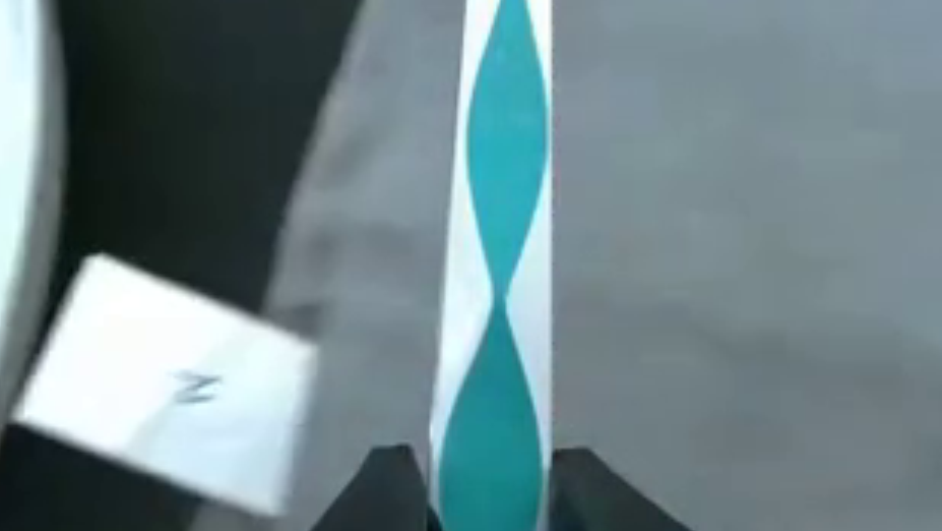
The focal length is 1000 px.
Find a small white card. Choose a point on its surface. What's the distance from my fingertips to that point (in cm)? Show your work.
Where the fingertips would meet: at (503, 506), depth ~ 10.9 cm
Small white card: at (166, 389), depth ~ 14.2 cm
Forward = object depth - fingertip depth = 14.2 - 10.9 = 3.3 cm
Right of the fingertips ~ -4.5 cm
Down from the fingertips ~ -1.1 cm
Straight-line distance = sqrt(forward**2 + right**2 + down**2) = sqrt(3.3**2 + (-4.5)**2 + (-1.1)**2) = 5.7 cm
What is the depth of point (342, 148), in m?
0.162
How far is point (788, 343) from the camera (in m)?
0.149
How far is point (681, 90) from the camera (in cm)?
15.7
